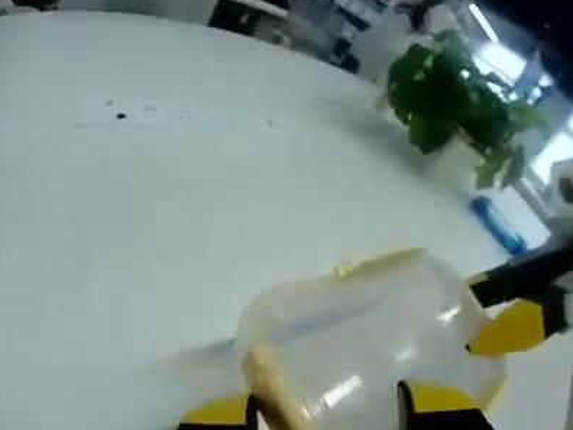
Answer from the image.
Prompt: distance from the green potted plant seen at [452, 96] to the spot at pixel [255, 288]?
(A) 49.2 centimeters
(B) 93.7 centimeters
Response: (A)

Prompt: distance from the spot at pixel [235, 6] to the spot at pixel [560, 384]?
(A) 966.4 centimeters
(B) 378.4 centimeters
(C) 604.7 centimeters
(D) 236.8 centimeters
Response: (B)

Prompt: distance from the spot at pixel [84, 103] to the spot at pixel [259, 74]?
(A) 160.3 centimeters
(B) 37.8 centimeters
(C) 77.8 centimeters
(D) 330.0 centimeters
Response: (B)

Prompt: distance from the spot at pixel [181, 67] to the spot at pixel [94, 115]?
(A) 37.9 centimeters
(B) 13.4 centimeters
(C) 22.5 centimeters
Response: (C)

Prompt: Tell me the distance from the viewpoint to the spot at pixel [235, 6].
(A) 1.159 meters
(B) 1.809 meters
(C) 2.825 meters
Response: (C)

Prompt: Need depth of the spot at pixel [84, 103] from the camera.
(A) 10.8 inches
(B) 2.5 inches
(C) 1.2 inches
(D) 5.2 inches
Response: (A)

